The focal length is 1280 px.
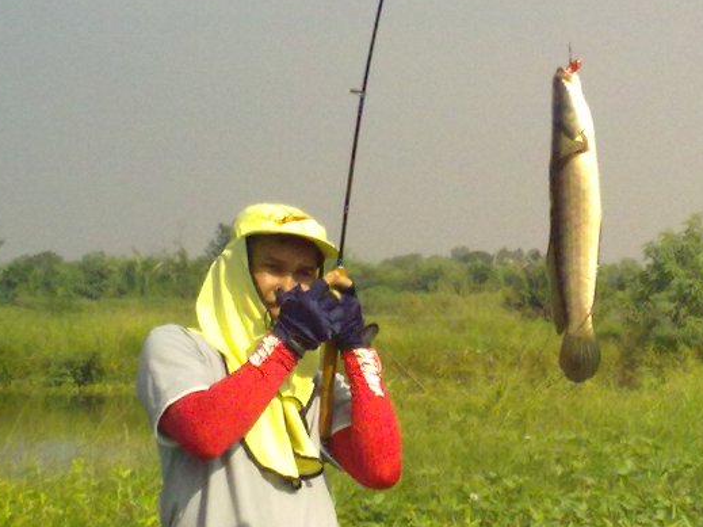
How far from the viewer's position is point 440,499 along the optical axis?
6762mm

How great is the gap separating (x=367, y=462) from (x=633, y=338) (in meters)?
19.4

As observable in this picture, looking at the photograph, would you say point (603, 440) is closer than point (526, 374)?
Yes

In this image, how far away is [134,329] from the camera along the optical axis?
1003 inches

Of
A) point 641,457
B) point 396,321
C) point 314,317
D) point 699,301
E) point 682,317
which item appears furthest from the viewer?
point 396,321

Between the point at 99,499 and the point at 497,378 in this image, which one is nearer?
the point at 99,499

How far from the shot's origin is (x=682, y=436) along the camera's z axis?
856 centimetres

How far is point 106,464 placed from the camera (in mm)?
7639

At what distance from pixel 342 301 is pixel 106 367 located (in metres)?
22.6

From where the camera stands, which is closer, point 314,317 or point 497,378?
point 314,317

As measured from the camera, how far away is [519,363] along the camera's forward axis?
20.1 metres

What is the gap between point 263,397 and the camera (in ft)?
7.52

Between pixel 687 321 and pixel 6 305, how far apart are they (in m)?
20.3

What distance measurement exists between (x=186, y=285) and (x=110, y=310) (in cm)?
317

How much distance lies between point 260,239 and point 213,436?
0.43 meters

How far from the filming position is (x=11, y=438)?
7973 millimetres

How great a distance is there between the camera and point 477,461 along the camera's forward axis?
7.92 meters

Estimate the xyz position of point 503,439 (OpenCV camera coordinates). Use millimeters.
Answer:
(1015, 1177, 8593)

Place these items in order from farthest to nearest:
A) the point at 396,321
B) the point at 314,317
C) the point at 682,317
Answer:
the point at 396,321 > the point at 682,317 > the point at 314,317

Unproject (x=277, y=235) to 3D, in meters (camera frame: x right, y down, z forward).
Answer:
(-0.15, -0.06, 2.51)

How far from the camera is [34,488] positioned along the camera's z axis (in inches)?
241

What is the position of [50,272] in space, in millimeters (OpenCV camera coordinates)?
(-8662, 270, 37063)

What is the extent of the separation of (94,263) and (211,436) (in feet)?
121
